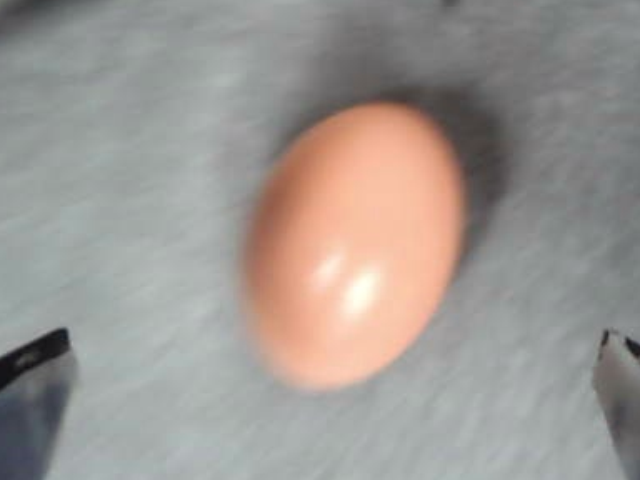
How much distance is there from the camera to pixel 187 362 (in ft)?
0.616

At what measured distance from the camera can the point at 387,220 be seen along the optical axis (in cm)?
14.2

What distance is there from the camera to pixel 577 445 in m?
0.174

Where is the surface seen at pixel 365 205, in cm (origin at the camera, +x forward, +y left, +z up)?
(14.2, -0.9, 0.7)

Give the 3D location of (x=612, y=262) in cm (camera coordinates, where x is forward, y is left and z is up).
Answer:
(16.9, -6.6, -0.5)

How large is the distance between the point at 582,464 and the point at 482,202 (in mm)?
64

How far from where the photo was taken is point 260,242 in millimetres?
152

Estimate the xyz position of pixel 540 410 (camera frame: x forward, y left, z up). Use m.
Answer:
(0.175, -0.051, -0.039)

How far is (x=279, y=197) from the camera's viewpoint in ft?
0.492

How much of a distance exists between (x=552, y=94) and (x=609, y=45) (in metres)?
0.016

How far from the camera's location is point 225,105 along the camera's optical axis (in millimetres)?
181

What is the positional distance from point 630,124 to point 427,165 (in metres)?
0.055

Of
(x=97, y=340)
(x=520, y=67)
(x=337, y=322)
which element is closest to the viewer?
(x=337, y=322)

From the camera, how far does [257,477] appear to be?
0.613 ft

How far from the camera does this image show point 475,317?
0.576 feet

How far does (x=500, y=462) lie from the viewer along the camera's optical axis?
177 mm

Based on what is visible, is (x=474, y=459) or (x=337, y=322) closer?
(x=337, y=322)

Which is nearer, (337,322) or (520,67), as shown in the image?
(337,322)

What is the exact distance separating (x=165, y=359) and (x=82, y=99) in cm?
6.8

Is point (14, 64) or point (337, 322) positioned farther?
point (14, 64)

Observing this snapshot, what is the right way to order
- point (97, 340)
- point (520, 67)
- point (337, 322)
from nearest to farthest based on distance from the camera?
point (337, 322) → point (520, 67) → point (97, 340)

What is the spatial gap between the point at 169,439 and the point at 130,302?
0.035 meters
